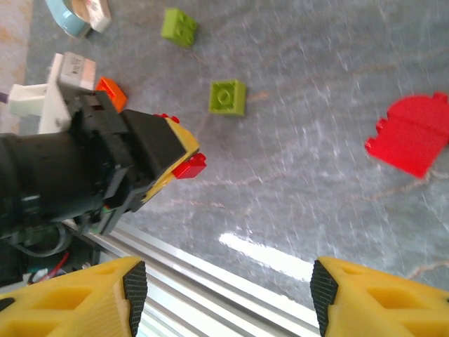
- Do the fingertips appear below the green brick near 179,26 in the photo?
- yes
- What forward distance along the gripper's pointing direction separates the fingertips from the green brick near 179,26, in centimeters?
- ~27.9 cm
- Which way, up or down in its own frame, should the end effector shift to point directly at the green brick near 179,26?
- up
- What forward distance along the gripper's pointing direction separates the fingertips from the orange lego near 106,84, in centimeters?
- ~32.3 cm
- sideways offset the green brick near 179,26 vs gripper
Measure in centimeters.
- left: 5.4 cm
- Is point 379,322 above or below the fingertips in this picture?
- below
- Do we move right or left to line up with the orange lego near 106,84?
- left
